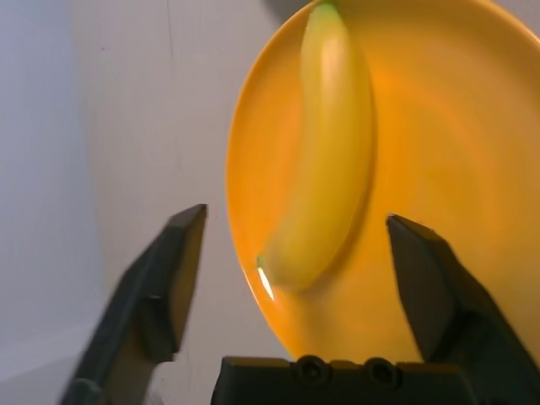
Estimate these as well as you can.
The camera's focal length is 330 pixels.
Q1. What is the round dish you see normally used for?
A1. It's normally used for serving or holding food.

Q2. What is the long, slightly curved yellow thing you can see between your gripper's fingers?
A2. It's a banana.

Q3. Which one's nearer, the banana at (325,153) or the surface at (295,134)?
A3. banana at (325,153)

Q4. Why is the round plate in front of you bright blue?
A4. The plate isn't blue; it's a yellow-orange colour.

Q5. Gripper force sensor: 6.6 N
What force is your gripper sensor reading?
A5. My gripper force sensor reads 6.6 N.

